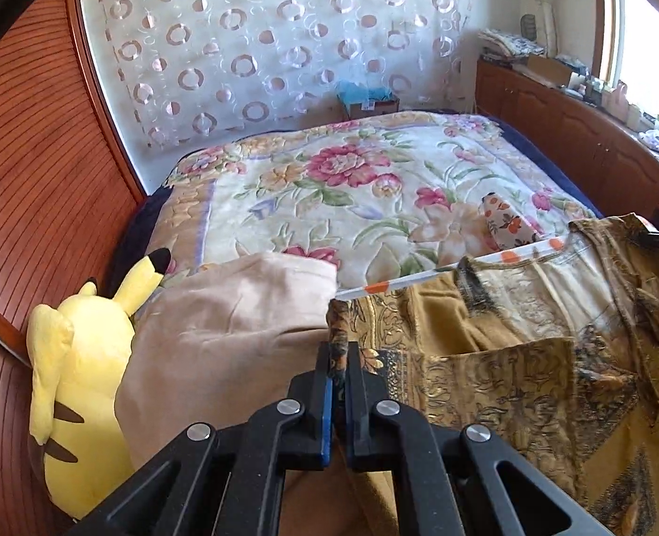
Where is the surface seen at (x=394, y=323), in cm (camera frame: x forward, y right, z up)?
(16.7, 3.9, -3.3)

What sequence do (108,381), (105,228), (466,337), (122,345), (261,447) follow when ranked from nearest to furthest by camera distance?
(261,447), (466,337), (108,381), (122,345), (105,228)

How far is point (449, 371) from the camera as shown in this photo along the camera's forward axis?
146mm

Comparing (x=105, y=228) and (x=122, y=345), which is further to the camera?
(x=105, y=228)

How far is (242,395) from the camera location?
0.120 metres

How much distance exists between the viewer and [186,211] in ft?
2.268

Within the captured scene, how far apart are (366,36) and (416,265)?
1.593 metres

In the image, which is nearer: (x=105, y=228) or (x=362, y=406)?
(x=362, y=406)

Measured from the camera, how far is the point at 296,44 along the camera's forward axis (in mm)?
1300

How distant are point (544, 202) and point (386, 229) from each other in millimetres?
529

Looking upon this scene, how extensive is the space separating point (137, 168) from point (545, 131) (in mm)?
2590

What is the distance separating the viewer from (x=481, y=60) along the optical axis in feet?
4.738

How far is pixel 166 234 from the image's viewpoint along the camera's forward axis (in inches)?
24.27

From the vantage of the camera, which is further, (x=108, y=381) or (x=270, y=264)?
(x=108, y=381)

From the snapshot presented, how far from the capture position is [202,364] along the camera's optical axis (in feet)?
0.448

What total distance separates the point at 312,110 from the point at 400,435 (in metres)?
1.882

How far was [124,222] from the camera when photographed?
723 millimetres

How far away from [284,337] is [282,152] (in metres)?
0.933

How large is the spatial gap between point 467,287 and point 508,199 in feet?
2.161

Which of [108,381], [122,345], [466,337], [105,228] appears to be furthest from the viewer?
[105,228]

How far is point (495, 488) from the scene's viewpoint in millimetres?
42

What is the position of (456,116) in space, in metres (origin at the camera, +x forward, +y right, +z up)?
(1.120, 0.583, 0.714)

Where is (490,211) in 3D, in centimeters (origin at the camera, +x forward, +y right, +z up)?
(62.3, 39.4, 14.2)
